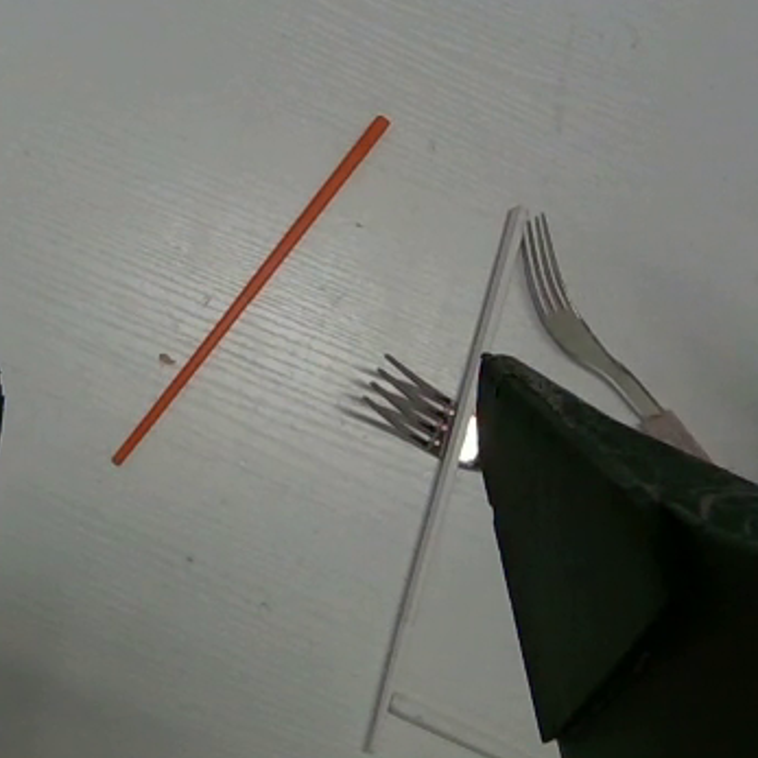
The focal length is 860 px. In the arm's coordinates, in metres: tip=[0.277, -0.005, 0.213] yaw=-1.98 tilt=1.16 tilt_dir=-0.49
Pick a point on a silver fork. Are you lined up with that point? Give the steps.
Silver fork: pixel (577, 320)
Where the gripper would land, going straight down: (165, 447)
Gap right in the picture ≈ 0.180 m
Gap up in the picture ≈ 0.057 m
Picture right, in the arm's axes = (cos(yaw), sin(yaw)) = (cos(-1.98), sin(-1.98)) = (-0.398, -0.917)
Picture up, in the arm's axes = (-sin(yaw), cos(yaw)) = (0.917, -0.398)
Move = gap right × picture right + gap up × picture up = 0.180 × (-0.398, -0.917) + 0.057 × (0.917, -0.398) = (-0.019, -0.188) m
New position = tip + move = (0.277, -0.005) + (-0.019, -0.188) = (0.258, -0.193) m
Distance to move = √((-0.019)² + (-0.188)²) = 0.189 m
Lined up (within 0.02 m)? 0.189 ≥ 0.02, so no
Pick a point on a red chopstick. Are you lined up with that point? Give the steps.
Red chopstick: pixel (250, 291)
Where the gripper would land, going straight down: (165, 447)
Gap right in the picture ≈ 0.033 m
Gap up in the picture ≈ 0.064 m
Picture right, in the arm's axes = (cos(yaw), sin(yaw)) = (cos(-1.98), sin(-1.98)) = (-0.398, -0.917)
Picture up, in the arm's axes = (-sin(yaw), cos(yaw)) = (0.917, -0.398)
Move = gap right × picture right + gap up × picture up = 0.033 × (-0.398, -0.917) + 0.064 × (0.917, -0.398) = (0.046, -0.056) m
New position = tip + move = (0.277, -0.005) + (0.046, -0.056) = (0.323, -0.061) m
Distance to move = √(0.046² + (-0.056)²) = 0.072 m
Lined up (within 0.02 m)? 0.072 ≥ 0.02, so no
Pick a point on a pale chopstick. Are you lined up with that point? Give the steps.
Pale chopstick: pixel (446, 488)
Where the gripper would land, going straight down: (165, 447)
Gap right in the picture ≈ 0.117 m
Gap up in the picture ≈ -0.015 m
Picture right, in the arm's axes = (cos(yaw), sin(yaw)) = (cos(-1.98), sin(-1.98)) = (-0.398, -0.917)
Picture up, in the arm's axes = (-sin(yaw), cos(yaw)) = (0.917, -0.398)
Move = gap right × picture right + gap up × picture up = 0.117 × (-0.398, -0.917) + (-0.015) × (0.917, -0.398) = (-0.060, -0.101) m
New position = tip + move = (0.277, -0.005) + (-0.060, -0.101) = (0.217, -0.106) m
Distance to move = √((-0.060)² + (-0.101)²) = 0.117 m
Lined up (within 0.02 m)? 0.117 ≥ 0.02, so no
